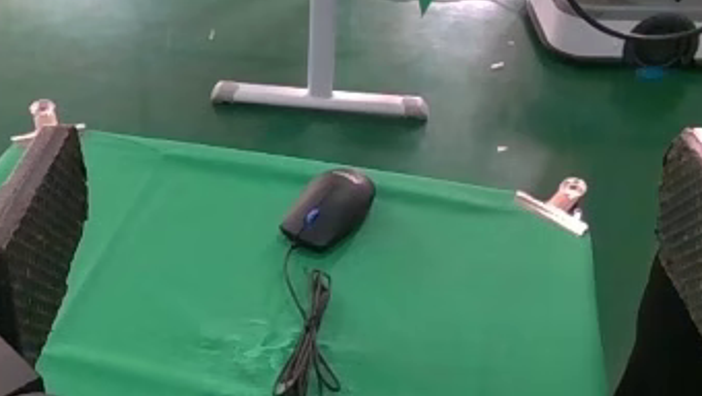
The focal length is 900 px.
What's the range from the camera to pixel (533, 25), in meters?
~2.786m.
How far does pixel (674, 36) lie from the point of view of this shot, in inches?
~95.5in.
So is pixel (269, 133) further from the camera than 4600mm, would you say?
No.
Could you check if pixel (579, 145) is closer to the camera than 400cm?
Yes.
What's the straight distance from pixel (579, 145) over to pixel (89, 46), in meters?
~1.455m.
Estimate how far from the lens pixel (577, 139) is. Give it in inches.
~92.0in.
